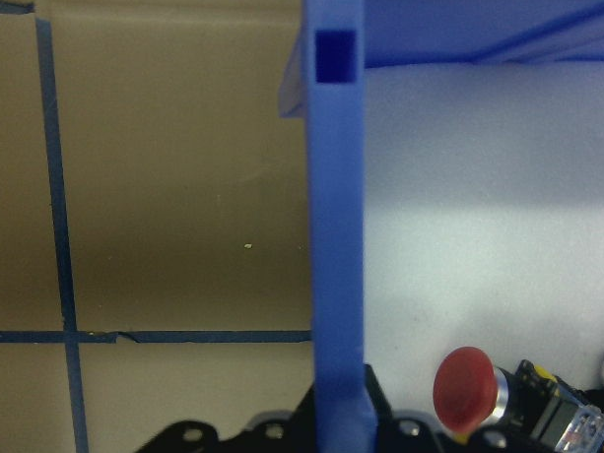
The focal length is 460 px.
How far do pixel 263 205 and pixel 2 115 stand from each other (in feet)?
0.636

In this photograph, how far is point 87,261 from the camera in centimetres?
34.7

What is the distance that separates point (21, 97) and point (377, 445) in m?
0.334

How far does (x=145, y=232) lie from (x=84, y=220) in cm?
4.5

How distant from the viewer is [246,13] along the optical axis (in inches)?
12.48

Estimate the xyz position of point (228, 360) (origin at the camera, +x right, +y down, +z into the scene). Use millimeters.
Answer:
(-59, 108, 367)

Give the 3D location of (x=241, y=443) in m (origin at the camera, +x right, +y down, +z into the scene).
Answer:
(-0.014, 0.052, 0.110)

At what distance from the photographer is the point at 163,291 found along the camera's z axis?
0.354 m

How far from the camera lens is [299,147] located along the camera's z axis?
0.336m

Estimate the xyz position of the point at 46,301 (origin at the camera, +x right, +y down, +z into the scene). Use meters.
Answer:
(-0.195, 0.058, 0.352)

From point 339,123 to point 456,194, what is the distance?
23.2 centimetres

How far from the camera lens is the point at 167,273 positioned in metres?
0.351

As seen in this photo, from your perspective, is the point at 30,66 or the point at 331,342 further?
the point at 30,66

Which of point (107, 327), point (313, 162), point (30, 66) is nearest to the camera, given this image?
point (313, 162)

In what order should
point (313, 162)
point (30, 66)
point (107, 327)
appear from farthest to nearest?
point (107, 327), point (30, 66), point (313, 162)

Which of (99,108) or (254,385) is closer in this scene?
(99,108)

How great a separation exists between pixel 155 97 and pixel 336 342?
274mm

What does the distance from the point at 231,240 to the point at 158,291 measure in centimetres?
7.0

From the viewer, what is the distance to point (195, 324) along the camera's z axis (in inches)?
14.17

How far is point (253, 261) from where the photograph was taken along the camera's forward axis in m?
0.352

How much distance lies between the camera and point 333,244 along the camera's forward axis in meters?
0.101

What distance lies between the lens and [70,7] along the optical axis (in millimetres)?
312
